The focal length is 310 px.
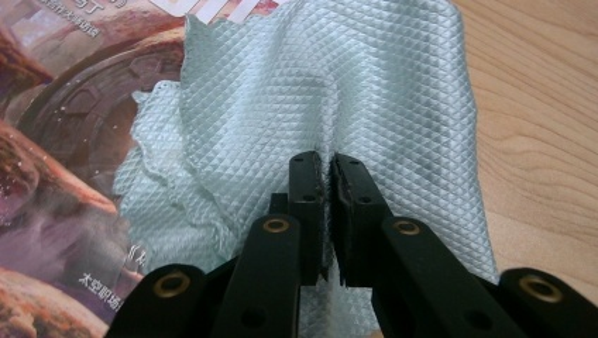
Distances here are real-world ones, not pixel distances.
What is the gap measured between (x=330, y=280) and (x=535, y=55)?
14.8 cm

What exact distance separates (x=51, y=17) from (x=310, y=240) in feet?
0.468

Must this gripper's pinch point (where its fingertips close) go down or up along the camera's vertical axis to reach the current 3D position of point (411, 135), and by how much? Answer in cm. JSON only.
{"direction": "up", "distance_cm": 1.9}

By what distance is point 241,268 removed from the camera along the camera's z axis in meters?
0.057

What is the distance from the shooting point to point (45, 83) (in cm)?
12.0

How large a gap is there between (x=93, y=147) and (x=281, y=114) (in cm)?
7.4

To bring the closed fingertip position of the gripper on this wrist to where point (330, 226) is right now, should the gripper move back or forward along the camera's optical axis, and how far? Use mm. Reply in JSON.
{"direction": "back", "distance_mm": 21}

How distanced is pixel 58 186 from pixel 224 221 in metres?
0.067

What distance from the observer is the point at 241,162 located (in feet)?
0.330

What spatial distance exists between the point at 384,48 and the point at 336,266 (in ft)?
0.243

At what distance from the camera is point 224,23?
11.5 centimetres

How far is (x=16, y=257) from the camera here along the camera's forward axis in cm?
10.7

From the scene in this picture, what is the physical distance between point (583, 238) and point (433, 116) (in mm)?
97

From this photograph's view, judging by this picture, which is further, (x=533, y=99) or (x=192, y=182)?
(x=533, y=99)

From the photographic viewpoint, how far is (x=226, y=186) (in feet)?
0.326

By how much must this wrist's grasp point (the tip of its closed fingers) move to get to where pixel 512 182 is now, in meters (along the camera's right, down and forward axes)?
(0.085, -0.003, 0.020)

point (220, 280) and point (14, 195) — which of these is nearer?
point (220, 280)

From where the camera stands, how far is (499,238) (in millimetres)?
127

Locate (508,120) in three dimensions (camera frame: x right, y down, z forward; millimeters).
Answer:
(96, -23, 138)

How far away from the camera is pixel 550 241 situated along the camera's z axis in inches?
5.03

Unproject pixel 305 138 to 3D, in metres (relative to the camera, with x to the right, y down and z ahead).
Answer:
(0.003, -0.010, 0.102)

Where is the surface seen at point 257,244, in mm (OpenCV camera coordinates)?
(-8, 16, 64)

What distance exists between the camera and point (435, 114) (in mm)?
95

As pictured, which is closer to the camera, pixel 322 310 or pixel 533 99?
pixel 322 310

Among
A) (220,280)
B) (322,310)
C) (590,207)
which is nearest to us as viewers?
(220,280)

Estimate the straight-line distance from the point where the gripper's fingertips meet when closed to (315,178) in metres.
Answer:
0.027

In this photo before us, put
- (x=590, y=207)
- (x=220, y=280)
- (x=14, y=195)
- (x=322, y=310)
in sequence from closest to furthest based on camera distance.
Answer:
1. (x=220, y=280)
2. (x=322, y=310)
3. (x=14, y=195)
4. (x=590, y=207)
